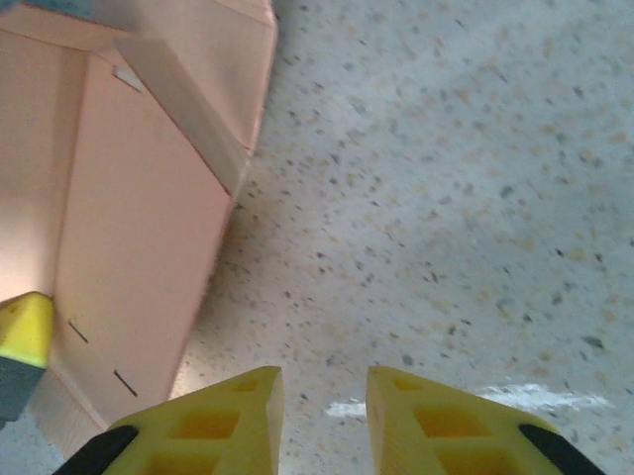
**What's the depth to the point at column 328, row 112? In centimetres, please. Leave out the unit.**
12.2

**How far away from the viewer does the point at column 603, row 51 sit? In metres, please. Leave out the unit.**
0.086

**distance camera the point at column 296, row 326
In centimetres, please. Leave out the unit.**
14.3

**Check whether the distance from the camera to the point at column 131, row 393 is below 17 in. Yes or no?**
Yes

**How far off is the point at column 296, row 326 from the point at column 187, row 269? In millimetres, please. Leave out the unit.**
55

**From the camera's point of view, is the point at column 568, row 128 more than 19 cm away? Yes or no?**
No

